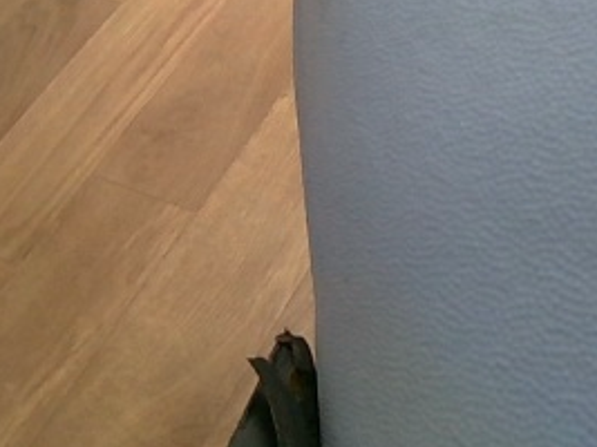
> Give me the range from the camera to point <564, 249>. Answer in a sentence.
The estimated depth of point <564, 249> from the camera is 66 mm.
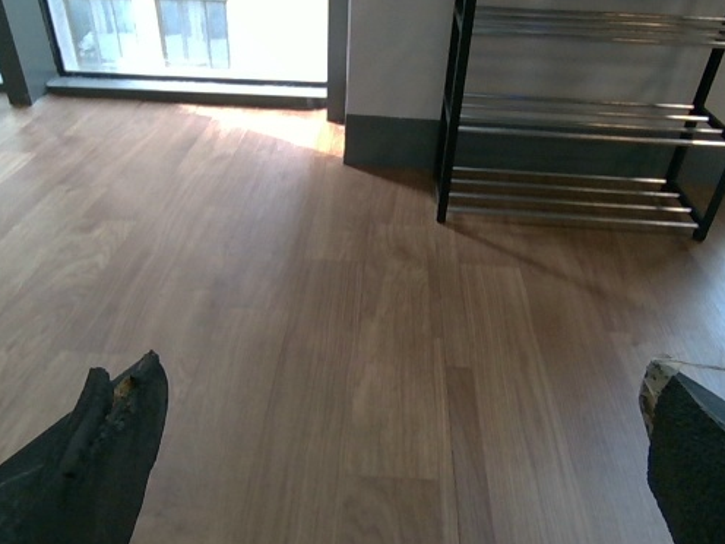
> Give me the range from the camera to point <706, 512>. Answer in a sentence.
The estimated depth of point <706, 512> from the camera is 84 mm.
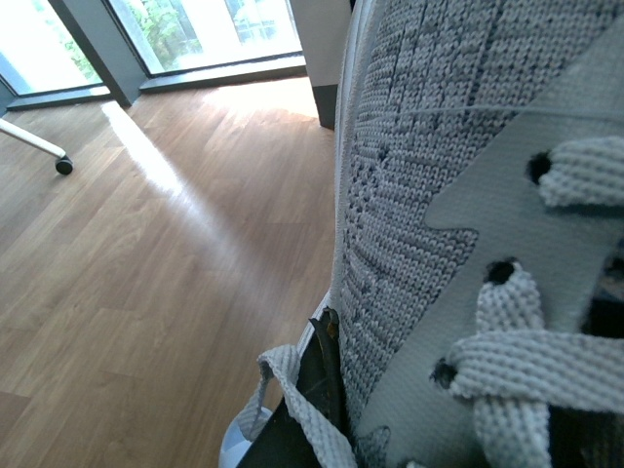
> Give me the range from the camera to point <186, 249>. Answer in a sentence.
The estimated depth of point <186, 249> from the camera is 903 mm.
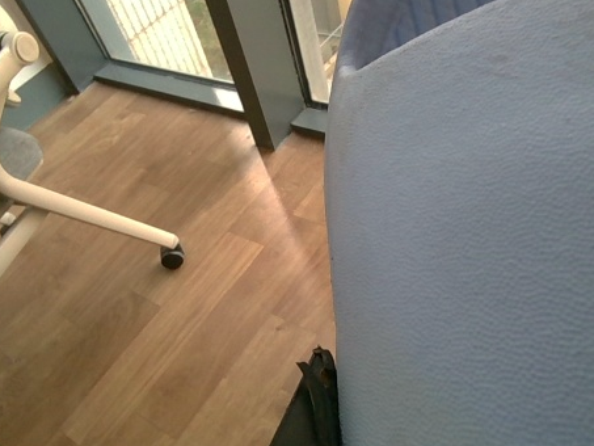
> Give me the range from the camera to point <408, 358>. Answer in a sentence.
The estimated depth of point <408, 358> from the camera is 68 mm.
